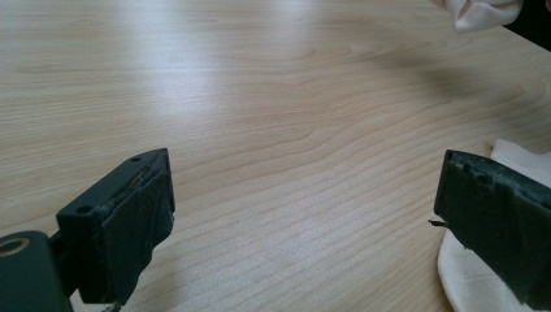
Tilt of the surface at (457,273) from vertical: 87 degrees
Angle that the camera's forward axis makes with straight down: 45 degrees
